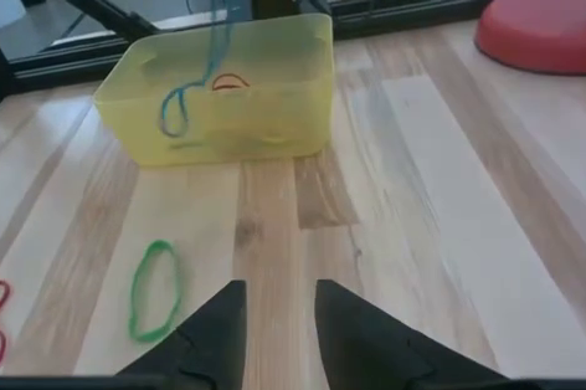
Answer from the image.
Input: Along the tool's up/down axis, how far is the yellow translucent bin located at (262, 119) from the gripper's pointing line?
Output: 0.9 inches up.
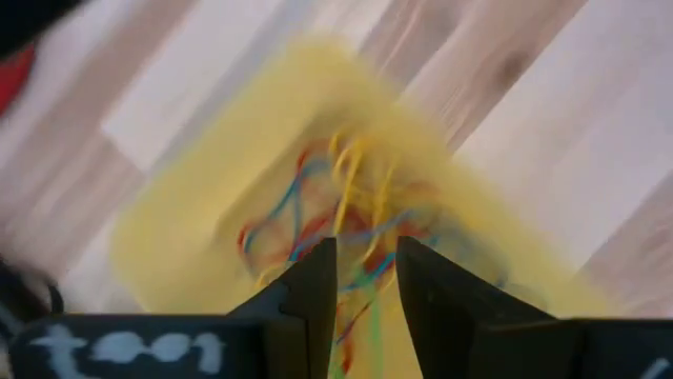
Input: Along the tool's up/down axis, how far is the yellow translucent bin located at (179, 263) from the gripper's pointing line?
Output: 2.1 inches down.
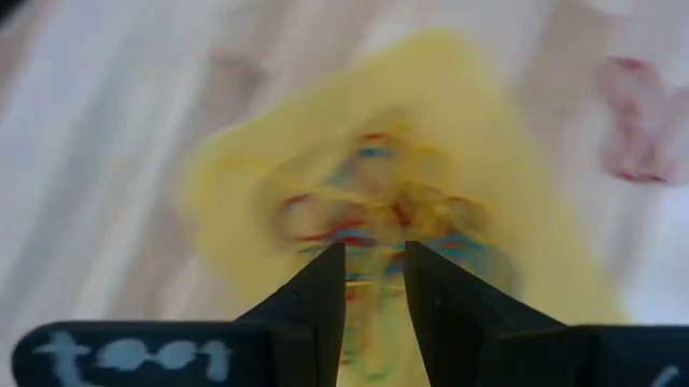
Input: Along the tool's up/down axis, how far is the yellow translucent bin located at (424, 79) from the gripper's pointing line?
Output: 2.0 inches up.
